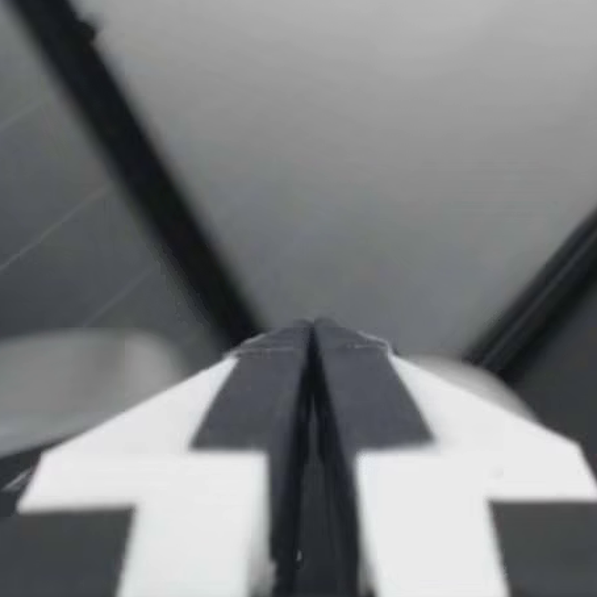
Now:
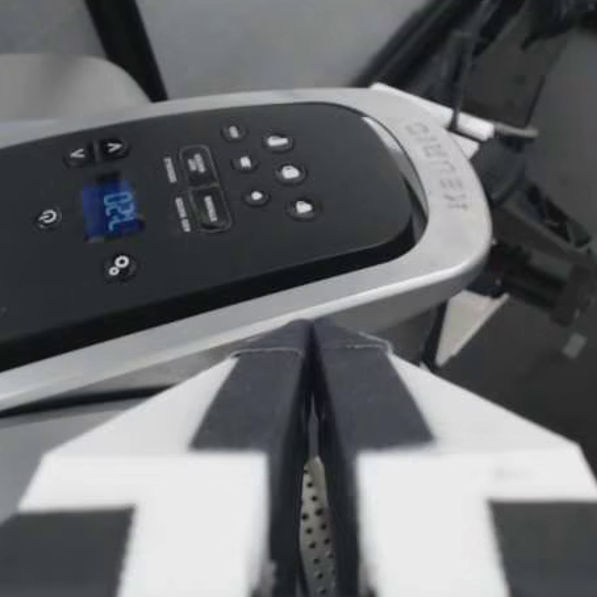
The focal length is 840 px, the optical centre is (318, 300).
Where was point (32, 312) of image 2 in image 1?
out of view
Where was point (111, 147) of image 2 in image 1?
hidden
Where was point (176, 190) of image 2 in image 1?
hidden
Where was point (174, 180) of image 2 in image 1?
hidden
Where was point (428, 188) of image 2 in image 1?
hidden
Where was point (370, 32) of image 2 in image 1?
[522, 247]
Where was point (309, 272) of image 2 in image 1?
out of view
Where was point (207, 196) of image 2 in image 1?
hidden
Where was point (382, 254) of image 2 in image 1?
out of view
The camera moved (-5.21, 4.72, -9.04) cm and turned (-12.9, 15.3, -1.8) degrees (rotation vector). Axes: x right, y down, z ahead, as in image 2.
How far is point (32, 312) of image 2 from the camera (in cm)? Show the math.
Same point in image 1: out of view, so can't triangulate
Depth by eye ≈ 24.3 cm
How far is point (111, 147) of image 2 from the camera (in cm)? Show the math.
Same point in image 1: hidden, so can't triangulate
Depth by eye ≈ 27.9 cm
